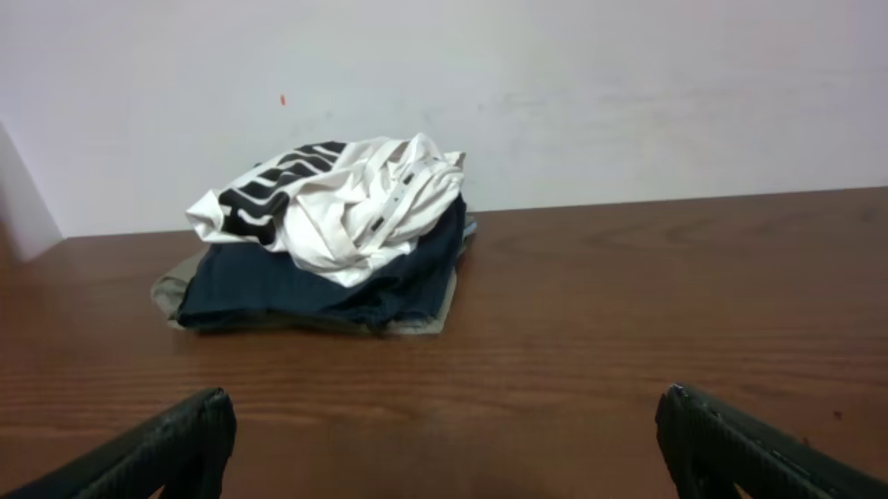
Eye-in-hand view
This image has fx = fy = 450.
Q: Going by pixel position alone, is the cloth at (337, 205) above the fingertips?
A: Yes.
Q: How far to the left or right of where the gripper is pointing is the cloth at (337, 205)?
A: Estimate: 9.2 cm left.
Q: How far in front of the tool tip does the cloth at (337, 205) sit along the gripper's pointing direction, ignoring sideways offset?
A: 28.7 cm ahead.
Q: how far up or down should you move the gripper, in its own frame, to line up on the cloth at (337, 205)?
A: You'd move 6.2 cm down.
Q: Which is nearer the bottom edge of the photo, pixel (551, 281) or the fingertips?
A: The fingertips are closer to the bottom edge than pixel (551, 281).
